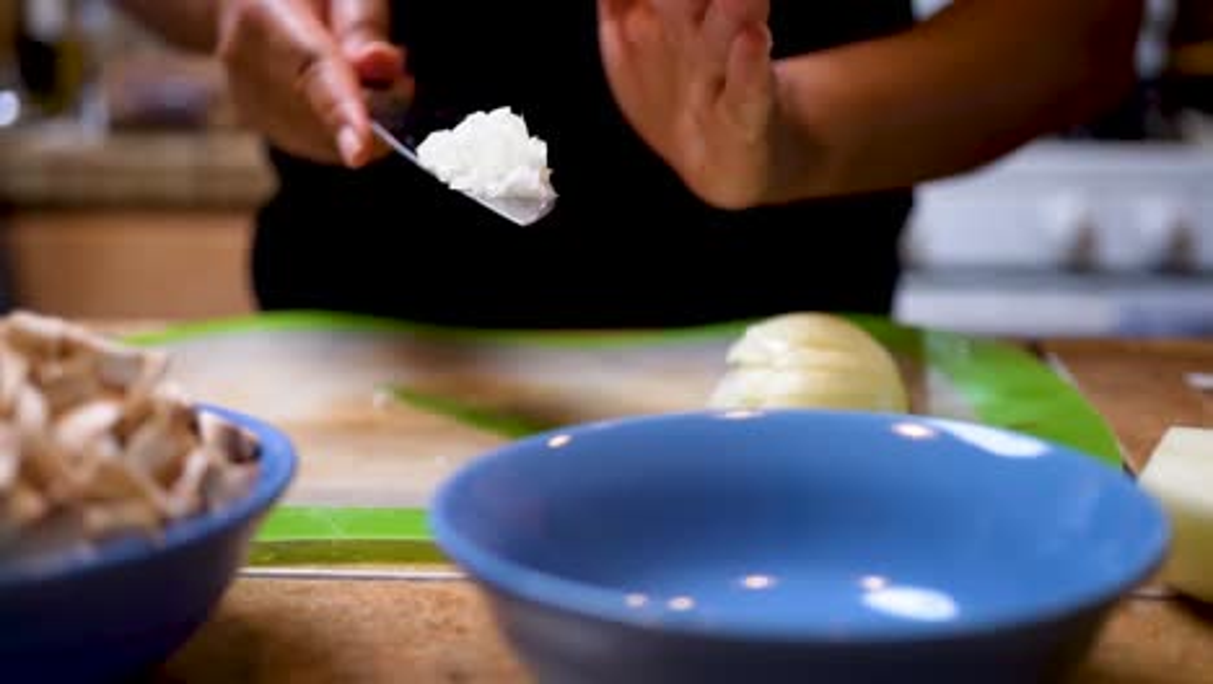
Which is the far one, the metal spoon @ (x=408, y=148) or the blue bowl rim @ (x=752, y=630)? The metal spoon
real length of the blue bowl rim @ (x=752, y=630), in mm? About 192 mm
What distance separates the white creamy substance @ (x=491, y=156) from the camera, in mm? About 849 mm
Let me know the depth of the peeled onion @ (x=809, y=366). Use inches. About 36.4 in
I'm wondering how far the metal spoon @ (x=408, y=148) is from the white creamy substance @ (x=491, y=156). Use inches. About 2.5 in
